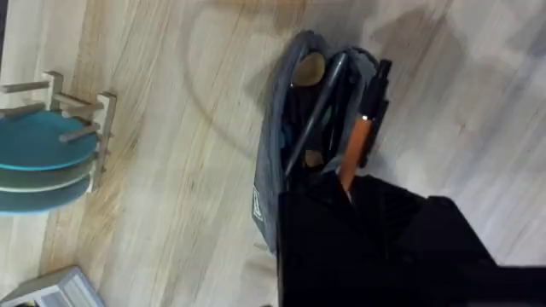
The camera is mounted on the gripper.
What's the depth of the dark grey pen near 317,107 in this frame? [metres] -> Its depth is about 0.312 metres.
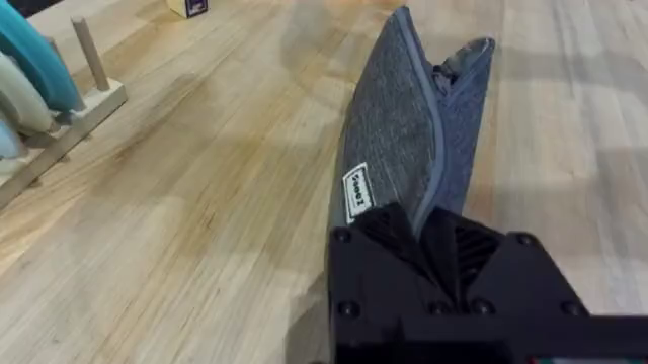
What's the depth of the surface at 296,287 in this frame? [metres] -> Its depth is about 0.229 metres.
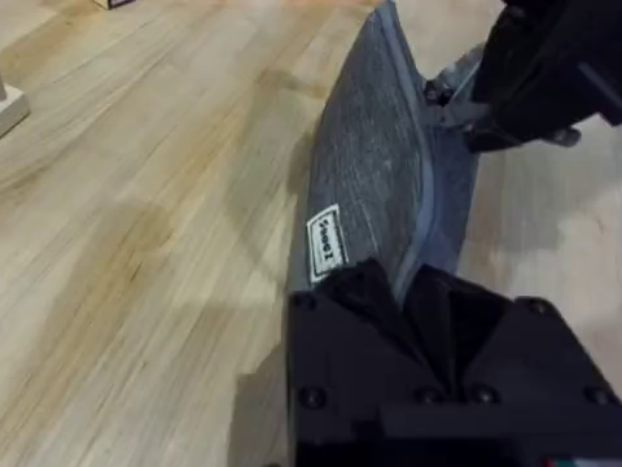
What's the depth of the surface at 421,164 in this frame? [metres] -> Its depth is about 0.216 metres.
